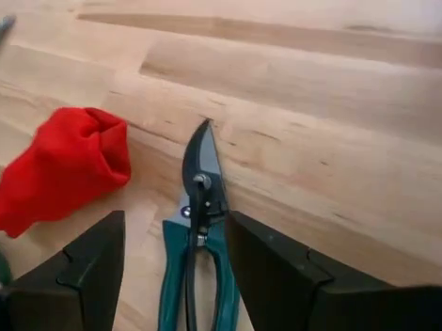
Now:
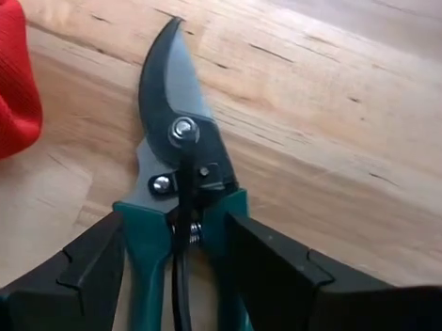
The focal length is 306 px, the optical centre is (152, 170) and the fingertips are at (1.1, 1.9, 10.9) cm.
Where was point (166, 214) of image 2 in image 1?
[189, 228]
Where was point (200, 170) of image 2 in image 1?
[205, 203]
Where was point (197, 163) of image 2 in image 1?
[207, 199]
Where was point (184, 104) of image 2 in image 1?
[207, 167]
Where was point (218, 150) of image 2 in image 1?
[220, 192]
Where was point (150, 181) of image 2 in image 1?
[182, 209]
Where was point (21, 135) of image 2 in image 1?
[115, 181]
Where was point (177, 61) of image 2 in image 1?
[206, 143]
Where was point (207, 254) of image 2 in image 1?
[212, 255]
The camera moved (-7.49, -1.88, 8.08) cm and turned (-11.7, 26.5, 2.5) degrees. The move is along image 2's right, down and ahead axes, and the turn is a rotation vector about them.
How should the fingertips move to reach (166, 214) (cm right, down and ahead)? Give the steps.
Same point in image 1: (189, 228)
Lens distortion: small
With the camera's turn undone = (189, 228) rotated by (11.7, -26.5, -2.5) degrees = (44, 167)
Disparity in x = 44 - 166 = -122 px
Pixels from centre = 44 - 152 = -108 px
Depth = (focal length · move right - pixels from centre · move ahead) / disparity = (306 · (-7.49) - (-108) · 8.08) / (-122) = (-2291.94 - (-872.64)) / (-122) = -1419.3 / (-122) = 11.6 cm
Right of the camera = (x - centre x) · depth / focal length = (166 - 152) · 11.6 / 306 = 0.5 cm
Down from the camera = (y - centre y) · depth / focal length = (214 - 170) · 11.6 / 306 = 1.7 cm
Offset = (right, down, depth) - fingertips = (0.5, 1.7, 11.6) - (1.1, 1.9, 10.9) = (-0.6, -0.2, 0.7) cm
Between the fingers? maybe
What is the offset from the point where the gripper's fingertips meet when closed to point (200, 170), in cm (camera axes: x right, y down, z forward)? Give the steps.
Same point in image 1: (205, 203)
Lens distortion: small
With the camera's turn undone = (205, 203) rotated by (11.7, -26.5, -2.5) degrees = (60, 140)
Disparity in x = 60 - 200 = -140 px
Pixels from centre = 60 - 152 = -92 px
Depth = (focal length · move right - pixels from centre · move ahead) / disparity = (306 · (-7.49) - (-92) · 8.08) / (-140) = (-2291.94 - (-743.36)) / (-140) = -1548.58 / (-140) = 11.1 cm
Right of the camera = (x - centre x) · depth / focal length = (200 - 152) · 11.1 / 306 = 1.7 cm
Down from the camera = (y - centre y) · depth / focal length = (170 - 170) · 11.1 / 306 = 0.0 cm
Offset = (right, down, depth) - fingertips = (1.7, 0.0, 11.1) - (1.1, 1.9, 10.9) = (0.6, -1.9, 0.2) cm
Between the fingers? maybe
